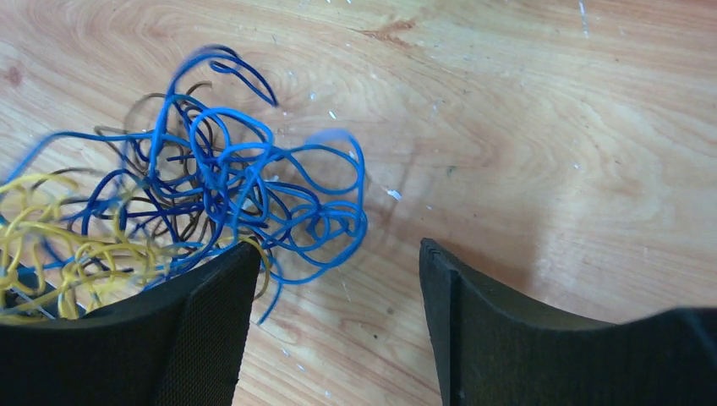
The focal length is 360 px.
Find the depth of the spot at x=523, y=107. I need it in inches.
Roughly 5.5 inches.
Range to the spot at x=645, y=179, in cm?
12.8 centimeters or so.
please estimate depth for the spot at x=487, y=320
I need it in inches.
About 2.9 inches.
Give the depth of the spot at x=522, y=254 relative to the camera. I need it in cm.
Somewhere near 14.1 centimeters.
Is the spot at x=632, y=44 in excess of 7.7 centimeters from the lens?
yes
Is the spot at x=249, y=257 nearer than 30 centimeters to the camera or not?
yes
